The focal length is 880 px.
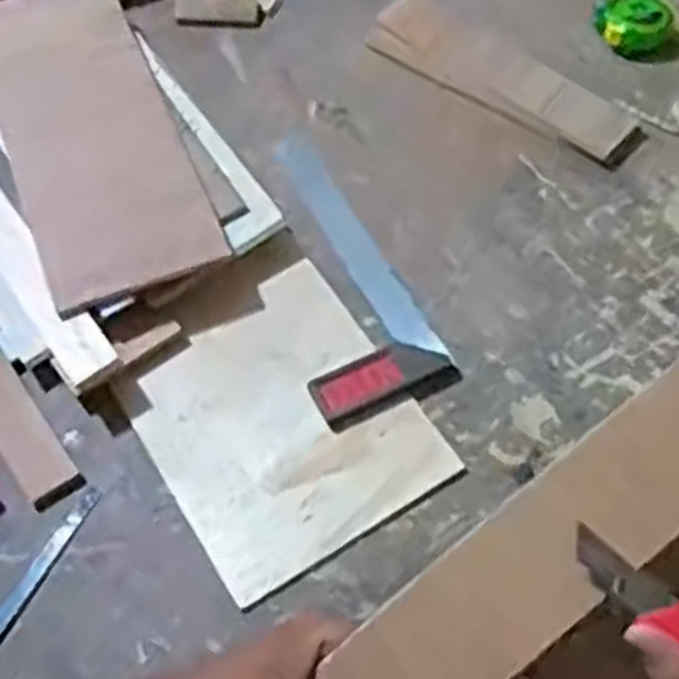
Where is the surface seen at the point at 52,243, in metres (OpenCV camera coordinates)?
(-0.252, -0.084, 0.784)

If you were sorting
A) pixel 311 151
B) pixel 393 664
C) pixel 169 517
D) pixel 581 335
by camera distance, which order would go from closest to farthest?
pixel 393 664 → pixel 169 517 → pixel 581 335 → pixel 311 151

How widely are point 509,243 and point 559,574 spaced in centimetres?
48.5

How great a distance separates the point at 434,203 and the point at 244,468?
0.330 m

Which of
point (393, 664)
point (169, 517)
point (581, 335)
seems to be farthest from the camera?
point (581, 335)

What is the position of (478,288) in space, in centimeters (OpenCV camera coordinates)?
(12.9, -4.7, 82.0)

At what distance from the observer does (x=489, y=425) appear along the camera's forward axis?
0.748 meters

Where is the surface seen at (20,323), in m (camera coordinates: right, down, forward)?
(-0.278, -0.013, 0.772)

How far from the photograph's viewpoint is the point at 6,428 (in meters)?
0.762

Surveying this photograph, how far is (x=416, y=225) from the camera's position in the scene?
86.3cm

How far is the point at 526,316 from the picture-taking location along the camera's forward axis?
805 mm

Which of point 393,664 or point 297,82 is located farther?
point 297,82

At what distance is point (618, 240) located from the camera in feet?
2.766

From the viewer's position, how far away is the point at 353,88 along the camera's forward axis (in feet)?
3.107

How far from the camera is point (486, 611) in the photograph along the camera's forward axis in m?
0.409

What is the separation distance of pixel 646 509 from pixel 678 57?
704 millimetres

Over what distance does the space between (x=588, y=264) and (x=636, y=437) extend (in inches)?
17.29

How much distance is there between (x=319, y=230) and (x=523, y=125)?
24.1 centimetres

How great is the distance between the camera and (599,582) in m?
0.408

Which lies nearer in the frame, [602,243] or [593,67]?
[602,243]

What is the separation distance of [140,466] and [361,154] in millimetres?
389

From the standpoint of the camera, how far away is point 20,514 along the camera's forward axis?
0.717m

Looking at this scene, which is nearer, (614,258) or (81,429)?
(81,429)
